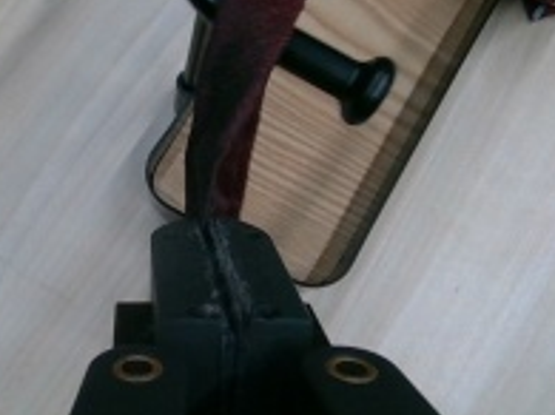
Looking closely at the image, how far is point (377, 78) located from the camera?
0.12 m

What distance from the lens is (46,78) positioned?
29.6cm

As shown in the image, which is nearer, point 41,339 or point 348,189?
point 41,339

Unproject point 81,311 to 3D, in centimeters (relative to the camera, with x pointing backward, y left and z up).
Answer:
(-27.4, 9.0, -4.8)

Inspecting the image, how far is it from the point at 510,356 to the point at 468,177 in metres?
0.09

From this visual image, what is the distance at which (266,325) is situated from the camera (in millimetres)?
81

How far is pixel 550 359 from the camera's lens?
0.31 m

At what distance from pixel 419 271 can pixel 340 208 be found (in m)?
0.05

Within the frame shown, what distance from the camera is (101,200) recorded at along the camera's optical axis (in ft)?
0.94

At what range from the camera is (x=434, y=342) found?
30.3cm

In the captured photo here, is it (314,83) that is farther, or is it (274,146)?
(274,146)

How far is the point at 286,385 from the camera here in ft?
0.27

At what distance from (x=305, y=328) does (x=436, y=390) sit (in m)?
0.23

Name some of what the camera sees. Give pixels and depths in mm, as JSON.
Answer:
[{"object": "black knobbed peg", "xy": [340, 69], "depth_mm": 93}]

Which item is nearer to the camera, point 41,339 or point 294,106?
point 41,339

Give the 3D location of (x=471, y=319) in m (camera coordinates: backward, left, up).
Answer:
(-0.308, -0.088, -0.053)

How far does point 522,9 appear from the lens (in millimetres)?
352

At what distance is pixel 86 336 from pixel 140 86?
0.13 metres
